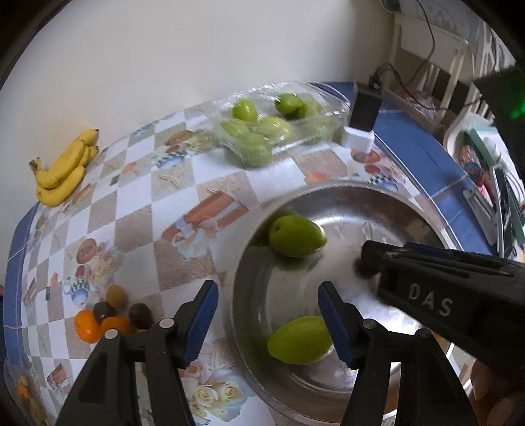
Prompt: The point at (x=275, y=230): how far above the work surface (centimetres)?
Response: 3.4 centimeters

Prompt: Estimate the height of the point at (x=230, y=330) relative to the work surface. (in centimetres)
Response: 3.2 centimeters

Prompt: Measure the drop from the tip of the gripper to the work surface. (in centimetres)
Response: 5.3 centimeters

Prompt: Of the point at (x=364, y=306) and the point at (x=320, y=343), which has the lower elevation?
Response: the point at (x=364, y=306)

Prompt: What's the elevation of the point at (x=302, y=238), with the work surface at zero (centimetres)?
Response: 3.3 centimeters

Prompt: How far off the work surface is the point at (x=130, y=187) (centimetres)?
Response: 0.0 centimeters

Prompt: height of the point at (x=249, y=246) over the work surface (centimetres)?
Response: 2.9 centimeters

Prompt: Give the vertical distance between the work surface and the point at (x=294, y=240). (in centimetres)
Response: 3.2 centimeters

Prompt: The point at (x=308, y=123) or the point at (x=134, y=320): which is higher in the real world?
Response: the point at (x=308, y=123)

